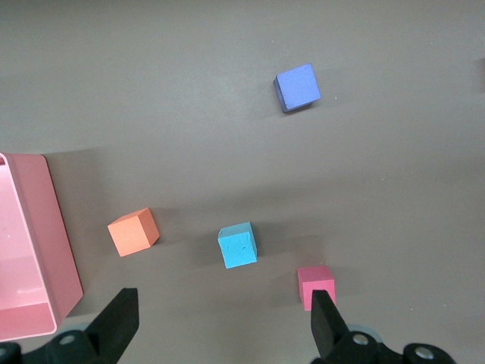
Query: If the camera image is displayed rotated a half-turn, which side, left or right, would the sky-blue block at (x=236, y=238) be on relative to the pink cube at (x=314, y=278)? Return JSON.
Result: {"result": "right"}
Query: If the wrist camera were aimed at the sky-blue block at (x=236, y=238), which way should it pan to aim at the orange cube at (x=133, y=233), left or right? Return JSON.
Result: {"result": "left"}
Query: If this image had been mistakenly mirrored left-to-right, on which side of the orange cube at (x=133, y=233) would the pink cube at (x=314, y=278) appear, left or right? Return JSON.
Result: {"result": "left"}
